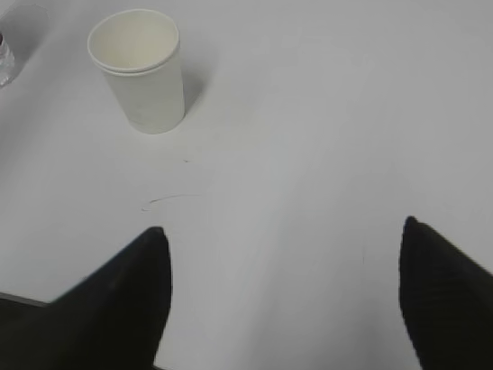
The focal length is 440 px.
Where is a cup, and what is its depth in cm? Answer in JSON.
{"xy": [135, 44], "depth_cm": 38.8}
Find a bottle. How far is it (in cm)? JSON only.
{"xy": [6, 58], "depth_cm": 44.2}
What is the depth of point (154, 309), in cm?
10.6
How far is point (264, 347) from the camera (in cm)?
30.7
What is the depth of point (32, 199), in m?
0.367
